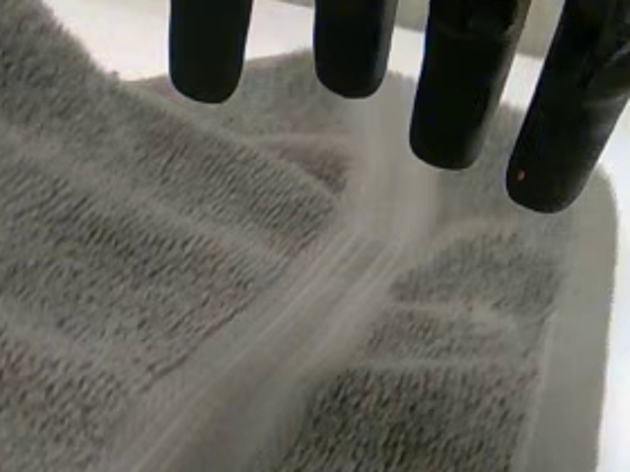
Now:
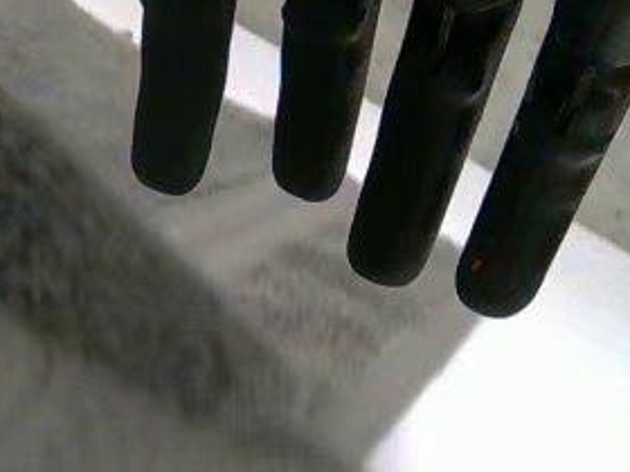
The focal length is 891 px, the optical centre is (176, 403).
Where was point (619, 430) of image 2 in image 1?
out of view
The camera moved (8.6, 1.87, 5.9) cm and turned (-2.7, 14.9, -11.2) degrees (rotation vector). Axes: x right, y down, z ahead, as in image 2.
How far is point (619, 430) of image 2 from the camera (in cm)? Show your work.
In image 1: out of view, so can't triangulate
Depth by eye ~ 44.6 cm
